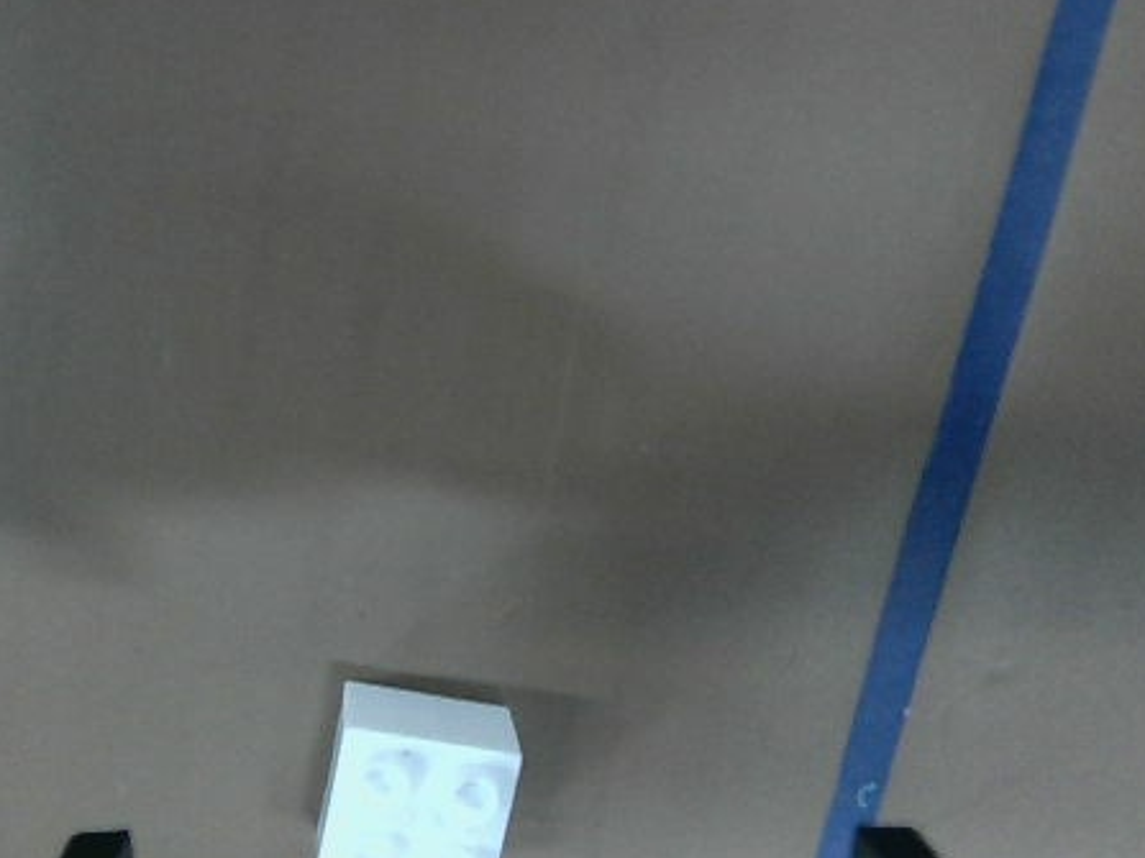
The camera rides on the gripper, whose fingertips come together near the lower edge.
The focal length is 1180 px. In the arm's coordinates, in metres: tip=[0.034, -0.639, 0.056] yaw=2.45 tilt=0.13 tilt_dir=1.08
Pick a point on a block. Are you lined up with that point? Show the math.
Block: at (426, 764)
Going straight down, the gripper lands at: (463, 650)
Gap right in the picture ≈ -0.007 m
Gap up in the picture ≈ -0.014 m
Picture right, in the arm's axes = (cos(yaw), sin(yaw)) = (cos(2.45), sin(2.45)) = (-0.770, 0.638)
Picture up, in the arm's axes = (-sin(yaw), cos(yaw)) = (-0.638, -0.770)
Move = gap right × picture right + gap up × picture up = -0.007 × (-0.770, 0.638) + (-0.014) × (-0.638, -0.770) = (0.014, 0.006) m
New position = tip + move = (0.034, -0.639) + (0.014, 0.006) = (0.048, -0.633) m
Length of the move = √(0.014² + 0.006²) = 0.015 m
Lined up (within 0.02 m)? 0.015 < 0.02, so yes
